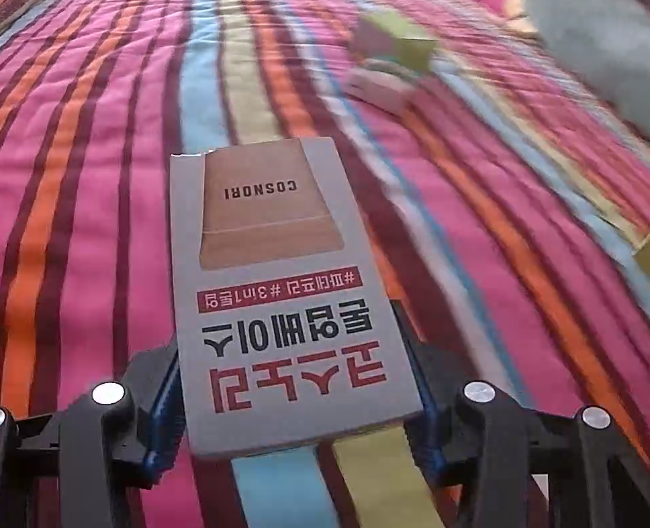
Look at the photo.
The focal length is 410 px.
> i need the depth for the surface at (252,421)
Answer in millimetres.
around 76 millimetres
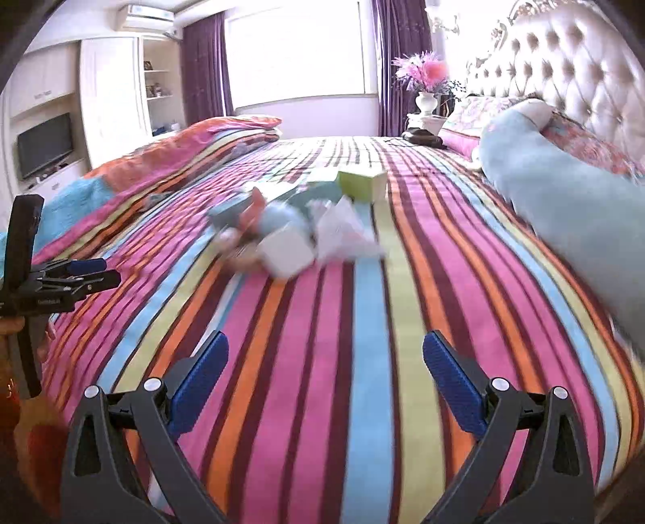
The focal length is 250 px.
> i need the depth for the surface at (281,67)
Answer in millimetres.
around 2123 millimetres
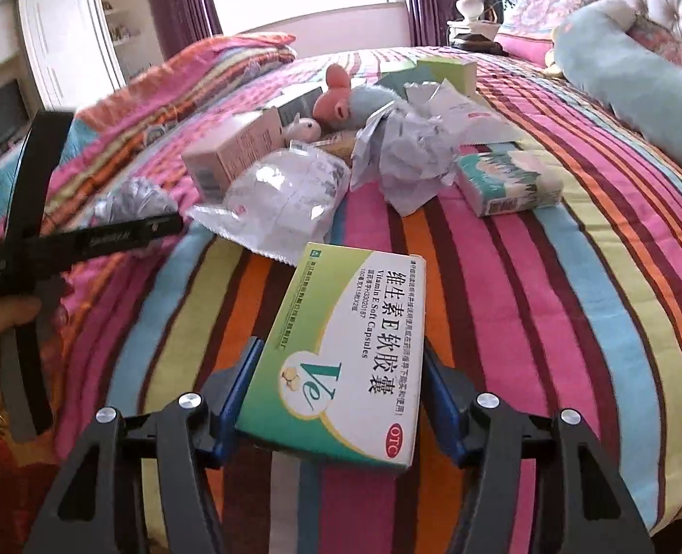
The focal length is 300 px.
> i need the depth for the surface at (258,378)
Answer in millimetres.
around 89 millimetres
